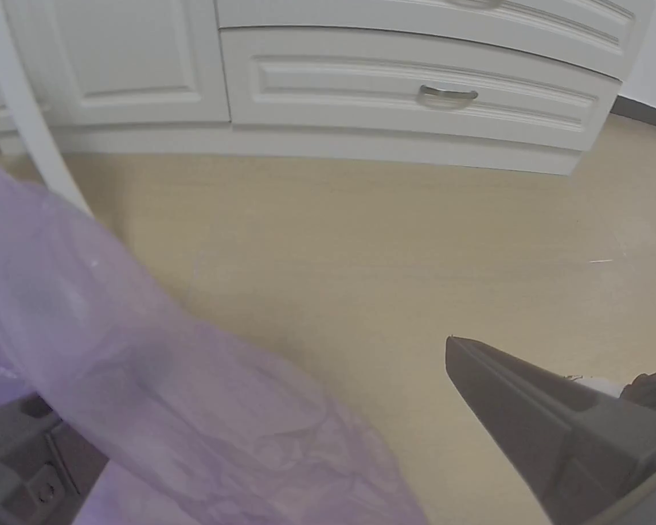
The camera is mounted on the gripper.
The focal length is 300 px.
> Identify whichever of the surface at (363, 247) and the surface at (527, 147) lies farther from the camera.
surface at (527, 147)
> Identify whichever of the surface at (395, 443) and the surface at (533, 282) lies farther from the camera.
surface at (533, 282)
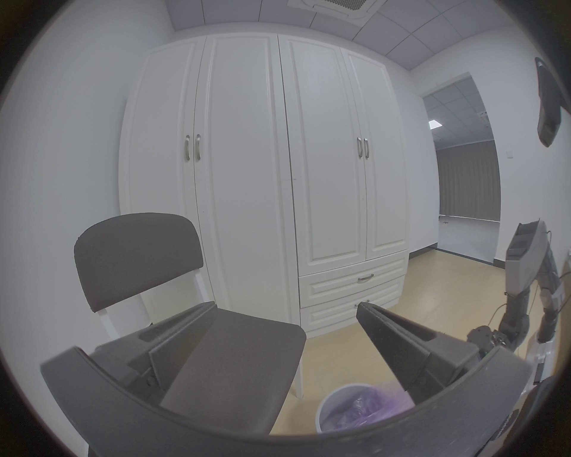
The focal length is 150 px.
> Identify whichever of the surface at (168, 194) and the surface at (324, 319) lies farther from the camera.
surface at (324, 319)
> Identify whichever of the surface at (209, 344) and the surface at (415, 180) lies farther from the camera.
surface at (415, 180)
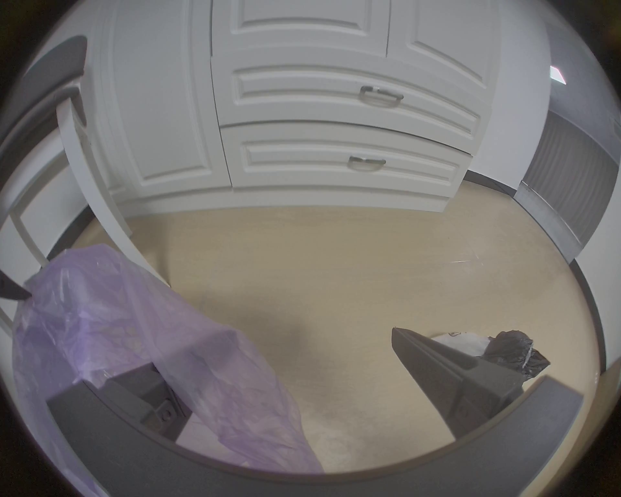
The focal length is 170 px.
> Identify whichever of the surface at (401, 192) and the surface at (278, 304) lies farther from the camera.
surface at (401, 192)
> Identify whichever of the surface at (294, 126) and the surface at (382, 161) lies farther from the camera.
surface at (382, 161)
